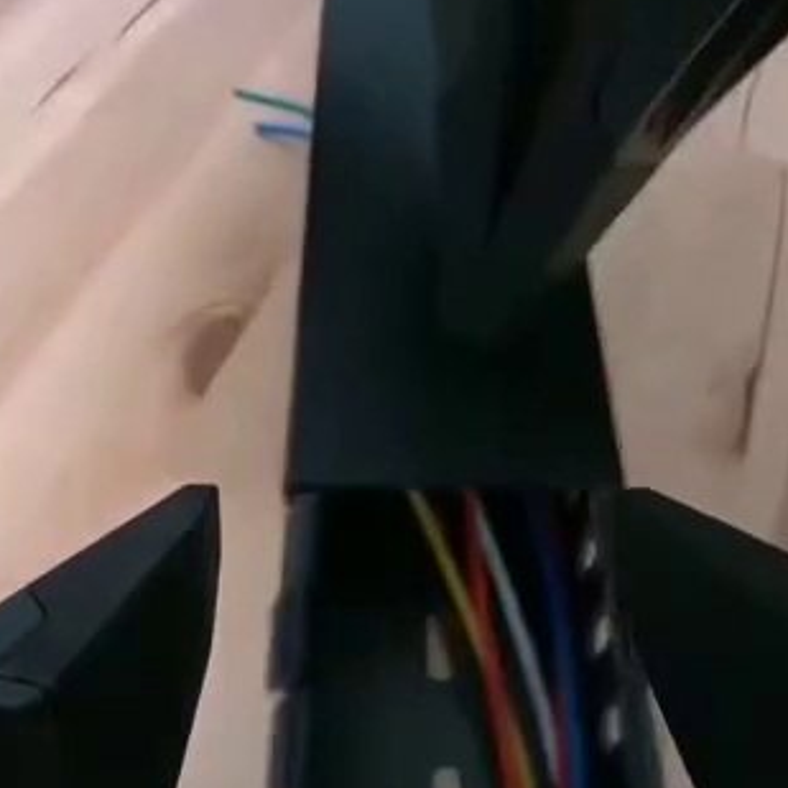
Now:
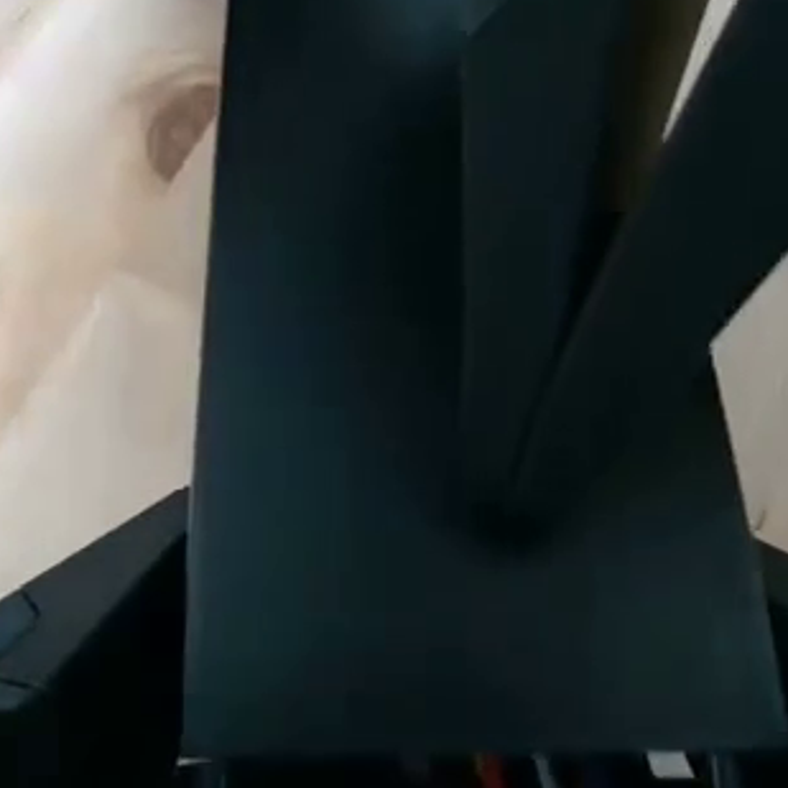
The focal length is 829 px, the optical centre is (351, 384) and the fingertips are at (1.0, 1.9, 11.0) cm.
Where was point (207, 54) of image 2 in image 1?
[234, 289]
